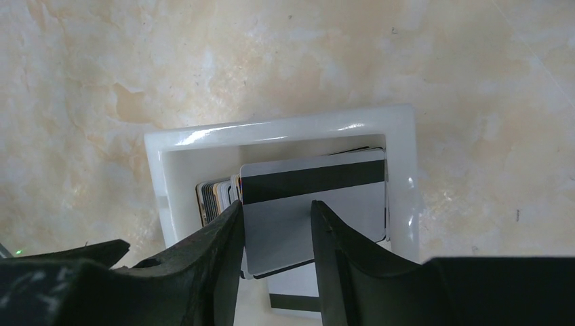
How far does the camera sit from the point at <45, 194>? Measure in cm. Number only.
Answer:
28.4
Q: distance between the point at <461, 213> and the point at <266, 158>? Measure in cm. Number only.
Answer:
12.5
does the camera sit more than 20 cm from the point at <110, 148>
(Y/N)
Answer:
Y
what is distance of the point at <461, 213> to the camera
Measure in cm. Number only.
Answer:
17.7
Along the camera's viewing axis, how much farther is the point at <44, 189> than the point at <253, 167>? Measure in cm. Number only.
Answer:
14.8
